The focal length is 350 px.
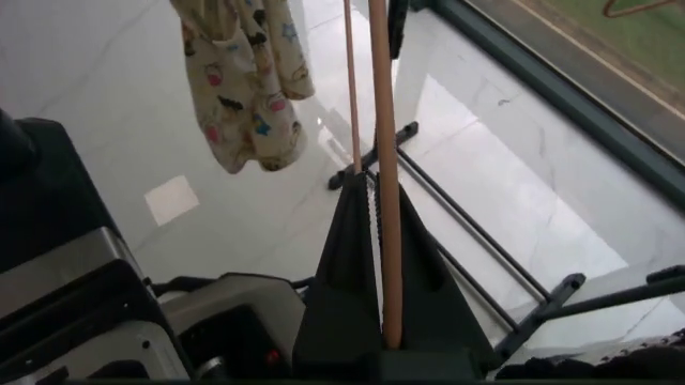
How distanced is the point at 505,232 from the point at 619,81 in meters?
0.652

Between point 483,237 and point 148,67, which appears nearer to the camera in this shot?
point 483,237

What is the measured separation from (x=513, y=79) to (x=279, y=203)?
3.388ft

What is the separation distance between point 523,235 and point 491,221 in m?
0.107

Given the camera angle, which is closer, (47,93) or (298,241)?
(298,241)

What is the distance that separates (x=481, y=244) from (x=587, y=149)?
0.551 m

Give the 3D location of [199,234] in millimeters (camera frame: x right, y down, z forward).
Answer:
(-468, 146, 1143)

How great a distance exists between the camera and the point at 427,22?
4.958 ft

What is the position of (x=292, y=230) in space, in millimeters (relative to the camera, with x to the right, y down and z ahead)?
(-159, 132, 1152)

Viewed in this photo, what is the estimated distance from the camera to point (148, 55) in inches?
59.46

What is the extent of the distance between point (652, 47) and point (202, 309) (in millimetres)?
1483

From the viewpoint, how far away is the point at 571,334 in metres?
0.988

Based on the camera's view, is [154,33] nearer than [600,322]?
No

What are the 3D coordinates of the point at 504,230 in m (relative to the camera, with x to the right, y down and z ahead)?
(0.535, 0.130, 1.122)

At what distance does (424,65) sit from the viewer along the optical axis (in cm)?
141.5

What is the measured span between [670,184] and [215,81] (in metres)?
1.395

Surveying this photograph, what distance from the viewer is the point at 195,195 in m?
1.211

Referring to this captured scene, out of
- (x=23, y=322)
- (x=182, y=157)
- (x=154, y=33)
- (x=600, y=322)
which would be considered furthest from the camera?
(x=154, y=33)

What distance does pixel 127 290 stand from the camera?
400mm

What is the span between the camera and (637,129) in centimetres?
117.5

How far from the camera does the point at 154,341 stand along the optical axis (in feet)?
1.237

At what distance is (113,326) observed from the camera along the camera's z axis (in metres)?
0.380

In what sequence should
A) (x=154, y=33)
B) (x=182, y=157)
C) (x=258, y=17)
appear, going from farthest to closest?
(x=154, y=33) → (x=182, y=157) → (x=258, y=17)
